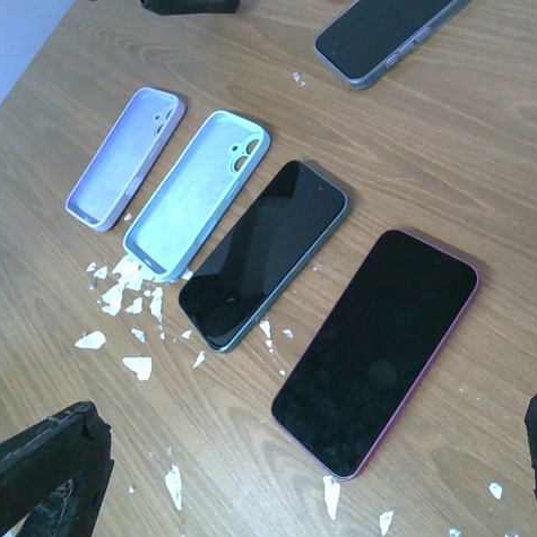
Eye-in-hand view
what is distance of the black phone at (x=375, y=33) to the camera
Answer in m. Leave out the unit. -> 0.345
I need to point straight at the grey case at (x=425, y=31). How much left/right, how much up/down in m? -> 0.081 right, 0.089 up
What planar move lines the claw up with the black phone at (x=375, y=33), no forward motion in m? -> 0.046 right, 0.088 up
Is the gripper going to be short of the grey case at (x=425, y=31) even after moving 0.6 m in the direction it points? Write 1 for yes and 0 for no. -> 0
